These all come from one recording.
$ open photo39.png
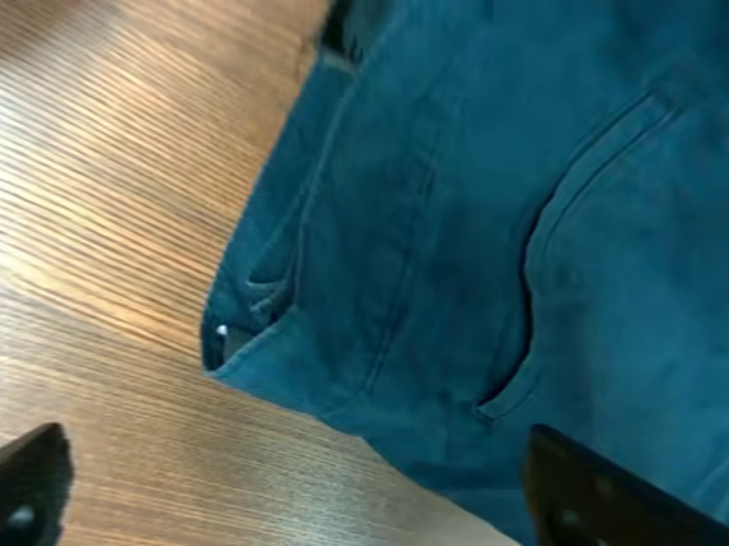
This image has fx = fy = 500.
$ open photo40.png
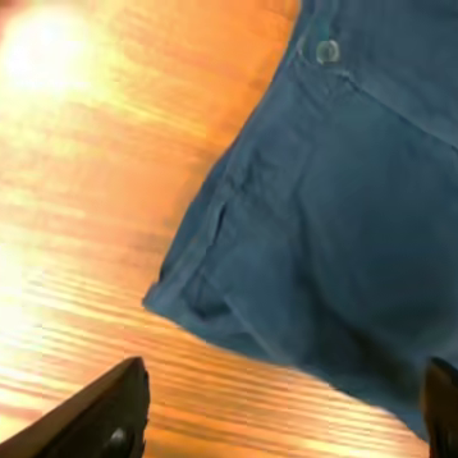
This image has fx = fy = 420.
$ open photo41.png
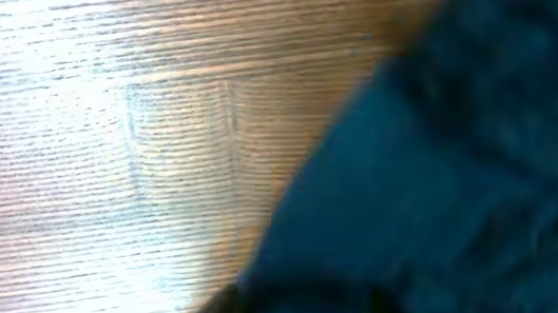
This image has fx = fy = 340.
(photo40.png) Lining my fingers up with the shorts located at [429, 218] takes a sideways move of 113 mm right.
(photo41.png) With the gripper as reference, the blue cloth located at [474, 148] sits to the right.
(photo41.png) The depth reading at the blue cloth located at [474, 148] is 130 mm.
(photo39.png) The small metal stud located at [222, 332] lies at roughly 189 mm from the camera.
